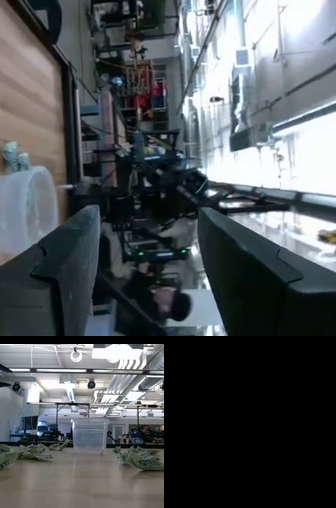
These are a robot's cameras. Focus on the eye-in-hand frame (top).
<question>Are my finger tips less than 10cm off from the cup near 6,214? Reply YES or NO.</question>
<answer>NO.</answer>
